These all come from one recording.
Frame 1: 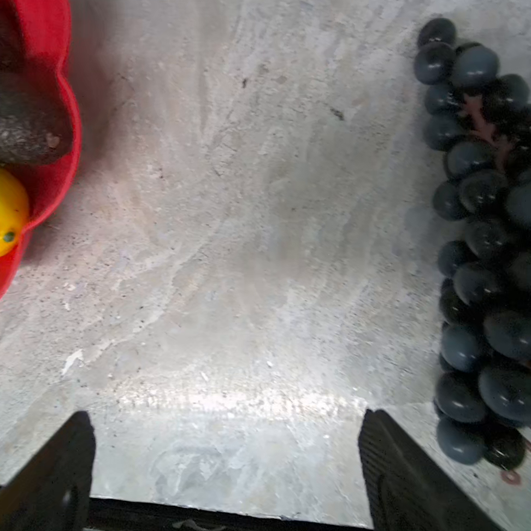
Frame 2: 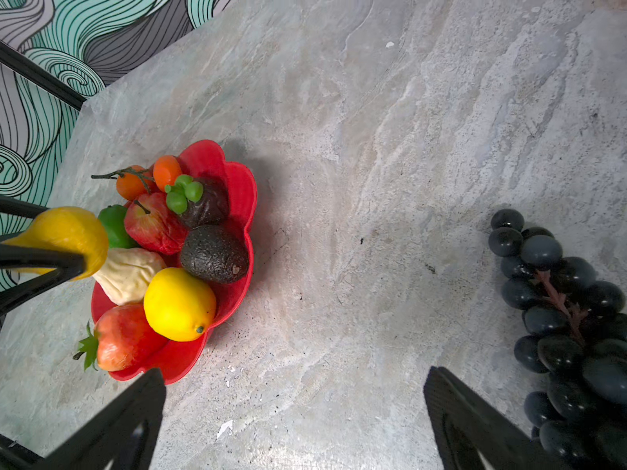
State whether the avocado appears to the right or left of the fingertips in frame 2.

left

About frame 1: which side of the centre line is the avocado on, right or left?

left

